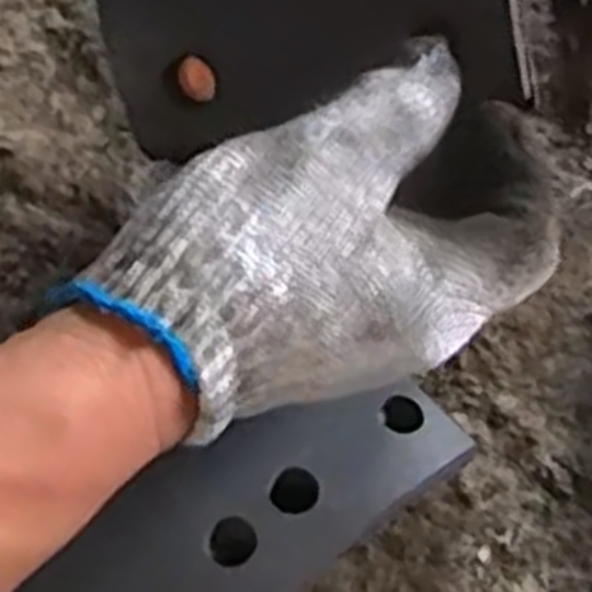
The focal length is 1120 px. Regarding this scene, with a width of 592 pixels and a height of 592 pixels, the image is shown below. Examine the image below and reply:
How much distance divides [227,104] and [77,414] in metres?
0.134

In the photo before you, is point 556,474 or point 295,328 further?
point 556,474

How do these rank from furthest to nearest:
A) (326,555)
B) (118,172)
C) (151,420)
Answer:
(118,172) > (326,555) > (151,420)

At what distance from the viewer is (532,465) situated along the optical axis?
0.409 m

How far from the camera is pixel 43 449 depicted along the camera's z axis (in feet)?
0.890

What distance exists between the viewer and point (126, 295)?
0.939 ft

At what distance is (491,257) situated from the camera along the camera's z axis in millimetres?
314

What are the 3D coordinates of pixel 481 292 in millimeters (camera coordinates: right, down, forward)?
(51, -1, 311)

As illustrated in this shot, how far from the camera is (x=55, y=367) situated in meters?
0.280

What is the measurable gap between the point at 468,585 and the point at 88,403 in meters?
0.176

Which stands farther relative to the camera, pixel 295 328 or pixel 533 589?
pixel 533 589

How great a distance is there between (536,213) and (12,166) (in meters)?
0.242

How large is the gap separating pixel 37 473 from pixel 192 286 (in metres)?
0.059

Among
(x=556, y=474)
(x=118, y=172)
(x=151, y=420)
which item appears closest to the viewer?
(x=151, y=420)

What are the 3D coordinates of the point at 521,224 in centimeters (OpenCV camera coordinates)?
(6.5, -2.1, 32.1)

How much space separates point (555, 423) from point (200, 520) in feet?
0.459

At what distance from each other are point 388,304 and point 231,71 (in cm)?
10.8

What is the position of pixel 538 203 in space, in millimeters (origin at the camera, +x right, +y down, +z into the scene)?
(70, -27, 323)

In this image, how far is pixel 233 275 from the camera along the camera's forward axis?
284 millimetres

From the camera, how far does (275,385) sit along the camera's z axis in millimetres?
300

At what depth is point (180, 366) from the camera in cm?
28.4

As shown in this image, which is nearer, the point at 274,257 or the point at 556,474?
the point at 274,257

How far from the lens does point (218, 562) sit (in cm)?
36.1
